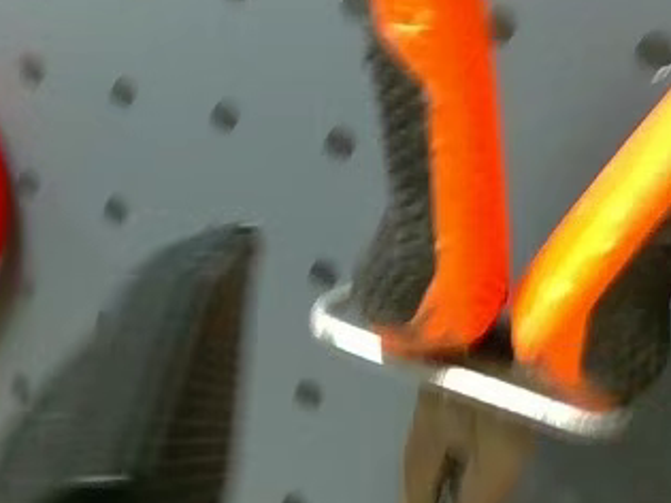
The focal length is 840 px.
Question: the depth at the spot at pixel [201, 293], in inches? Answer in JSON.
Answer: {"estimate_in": 3.2}

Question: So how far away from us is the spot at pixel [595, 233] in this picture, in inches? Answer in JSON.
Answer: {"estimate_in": 3.0}

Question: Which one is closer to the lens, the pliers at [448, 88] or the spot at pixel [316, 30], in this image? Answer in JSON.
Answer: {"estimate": "pliers at [448, 88]"}

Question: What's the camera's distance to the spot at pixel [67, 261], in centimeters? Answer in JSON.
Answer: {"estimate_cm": 17.8}

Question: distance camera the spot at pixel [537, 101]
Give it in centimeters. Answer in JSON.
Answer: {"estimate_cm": 12.5}

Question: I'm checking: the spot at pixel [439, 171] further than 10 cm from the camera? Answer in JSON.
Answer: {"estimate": false}

